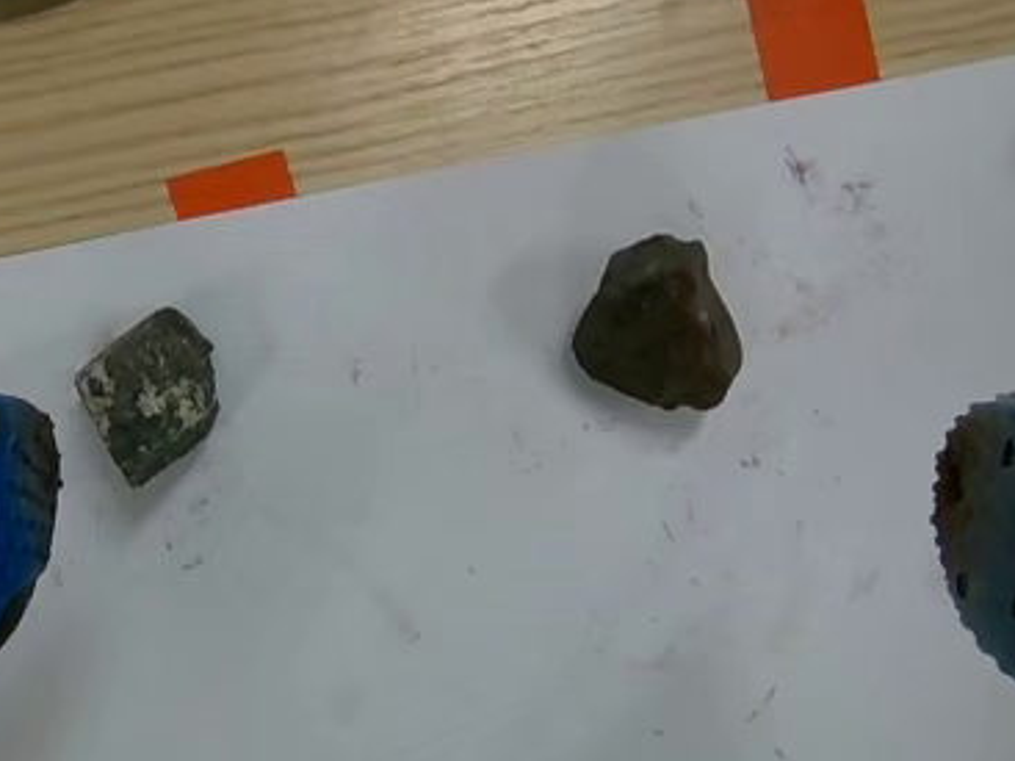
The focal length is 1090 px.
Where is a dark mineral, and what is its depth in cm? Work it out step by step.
Position in the image: (659, 341)
Endpoints: (634, 396), (706, 253)
Apparent size = sqrt((706 - 634)^2 + (396 - 253)^2) = 160 px
Physical size: about 2.5 cm
Depth = focal length * physical size / apparent size = 1090 * 2.5 / 160 = 17.0 cm
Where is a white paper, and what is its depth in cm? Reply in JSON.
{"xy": [504, 729], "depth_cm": 18.1}
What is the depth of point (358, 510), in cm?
18.1
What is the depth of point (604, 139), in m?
0.18
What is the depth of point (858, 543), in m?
0.18
